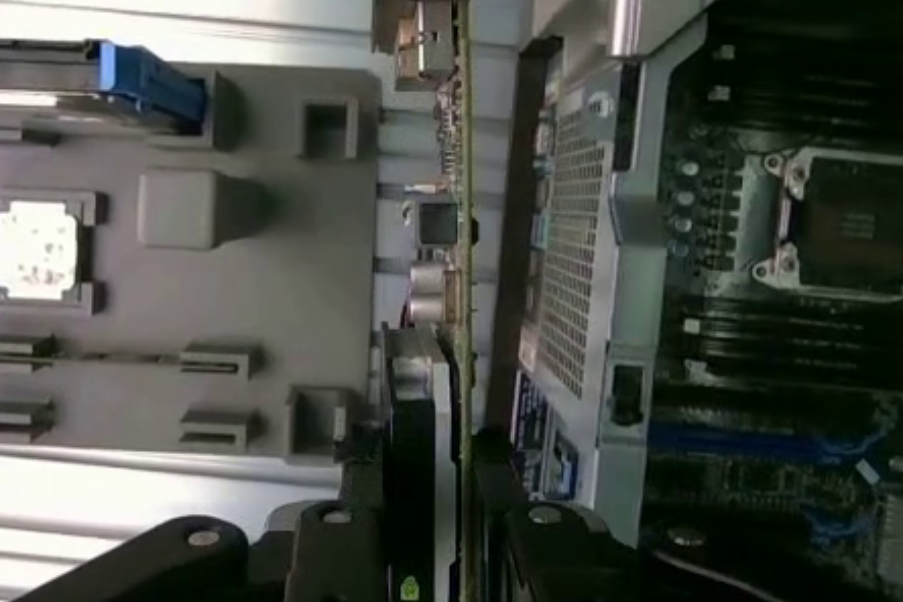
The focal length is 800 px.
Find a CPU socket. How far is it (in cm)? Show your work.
Location: (859, 218)
Edges: (845, 298), (859, 150)
Span in the image = √((859 - 845)² + (298 - 150)²) = 149 px
Real span ≈ 7.6 cm
Distance from the camera = focal length · real span / span in the image = 800 · 7.6 / 149 = 40.8 cm
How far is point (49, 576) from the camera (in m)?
0.442
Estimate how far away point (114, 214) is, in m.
0.431
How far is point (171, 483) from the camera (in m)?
0.441
